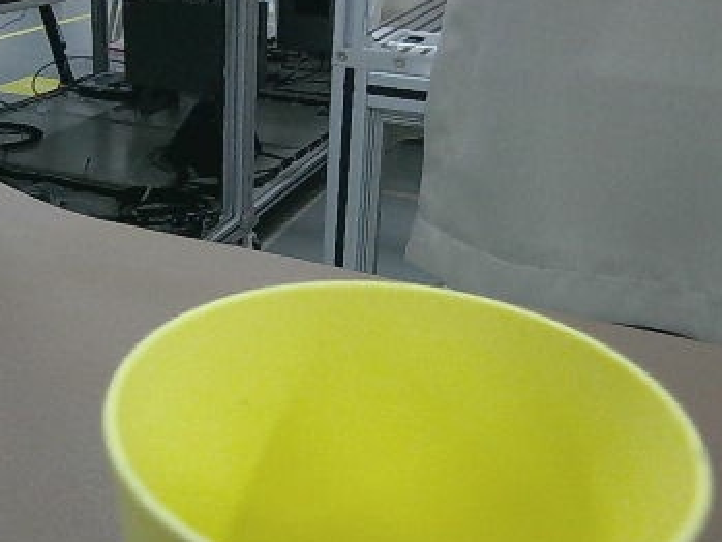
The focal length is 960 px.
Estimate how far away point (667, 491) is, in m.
0.12
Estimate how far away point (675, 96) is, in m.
0.84
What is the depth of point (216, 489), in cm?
15.8
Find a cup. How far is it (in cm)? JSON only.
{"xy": [410, 538], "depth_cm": 16.9}
